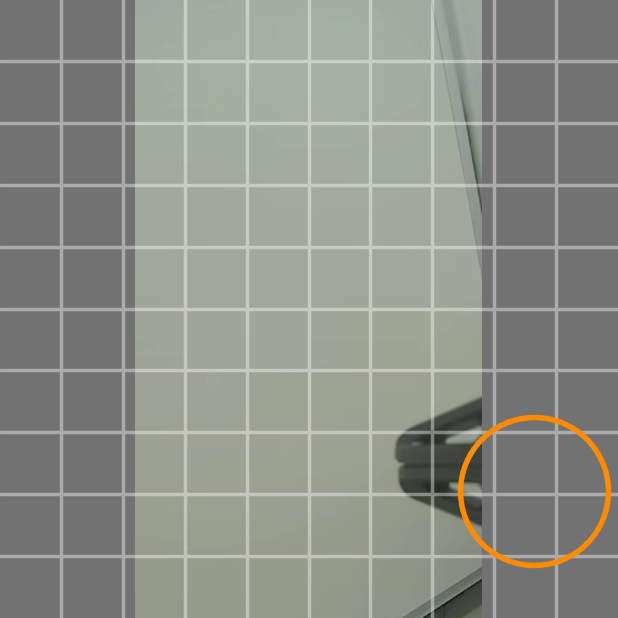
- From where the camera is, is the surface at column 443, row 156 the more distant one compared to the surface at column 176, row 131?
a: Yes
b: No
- a
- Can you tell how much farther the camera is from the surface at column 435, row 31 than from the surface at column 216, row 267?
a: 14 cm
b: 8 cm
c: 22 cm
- c
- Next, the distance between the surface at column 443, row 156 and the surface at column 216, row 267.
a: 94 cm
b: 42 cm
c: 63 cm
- b
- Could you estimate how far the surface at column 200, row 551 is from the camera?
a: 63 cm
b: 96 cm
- a
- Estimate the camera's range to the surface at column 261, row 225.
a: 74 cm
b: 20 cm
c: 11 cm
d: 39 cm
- a
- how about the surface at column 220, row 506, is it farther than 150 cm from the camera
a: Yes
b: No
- b
